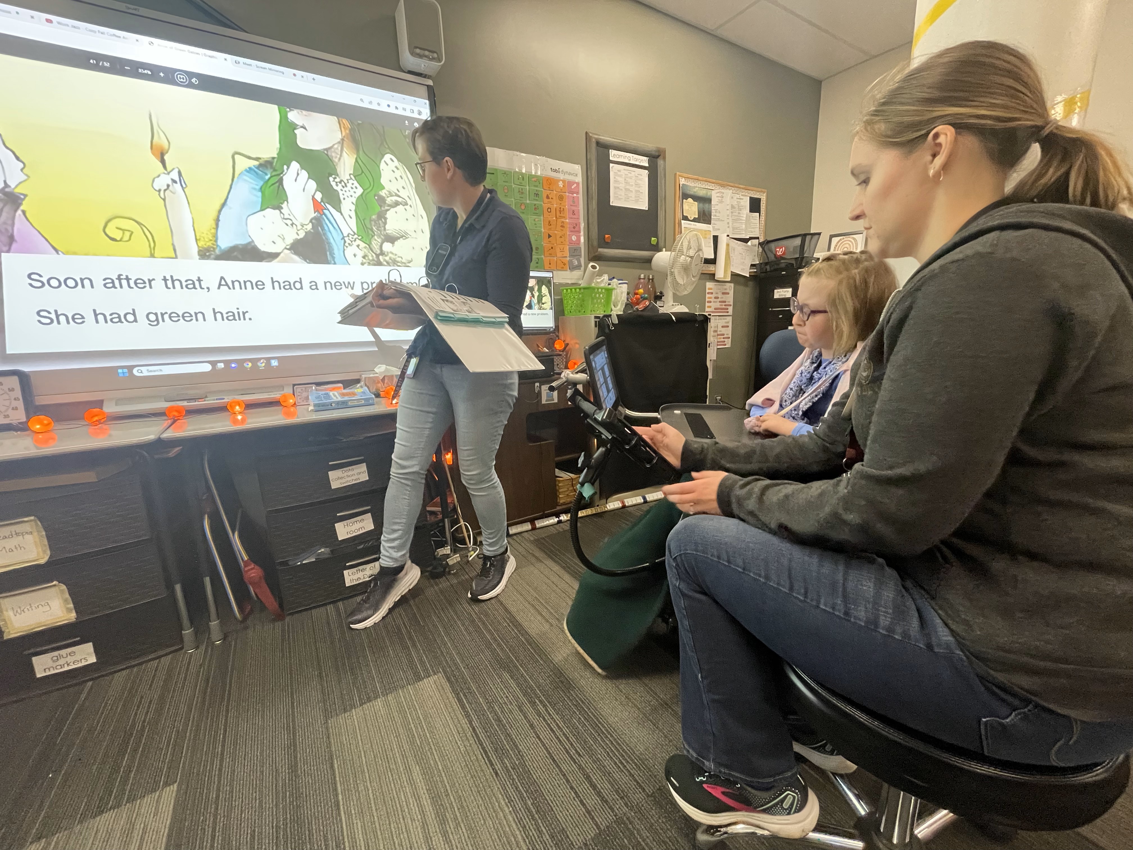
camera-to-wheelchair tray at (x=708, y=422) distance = 159 cm
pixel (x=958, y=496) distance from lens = 65 cm
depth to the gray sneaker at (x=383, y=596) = 159 cm
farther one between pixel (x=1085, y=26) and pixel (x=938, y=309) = pixel (x=1085, y=26)
